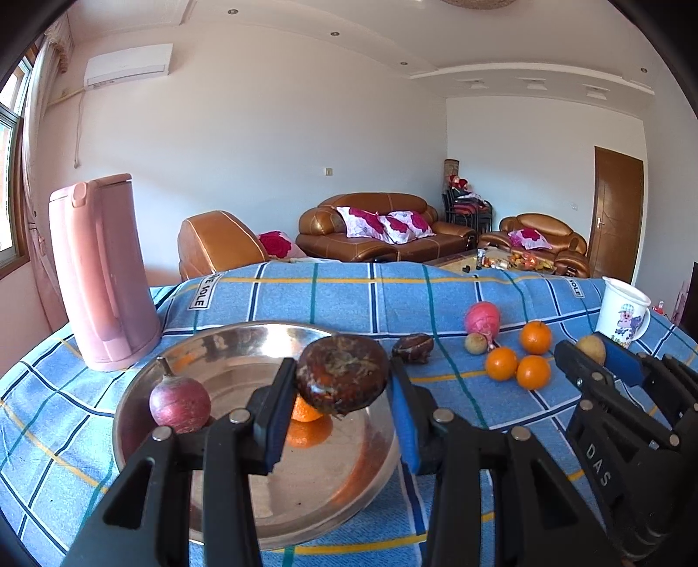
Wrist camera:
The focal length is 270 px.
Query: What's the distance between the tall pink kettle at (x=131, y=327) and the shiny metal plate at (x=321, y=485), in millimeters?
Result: 279 mm
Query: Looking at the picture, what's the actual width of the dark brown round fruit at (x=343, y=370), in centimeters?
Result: 3.7 cm
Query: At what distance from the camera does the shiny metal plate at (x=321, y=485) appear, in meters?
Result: 0.150 m
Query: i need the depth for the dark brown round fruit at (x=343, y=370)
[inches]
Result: 4.0 in
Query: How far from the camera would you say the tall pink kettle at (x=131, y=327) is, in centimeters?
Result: 25.2 cm
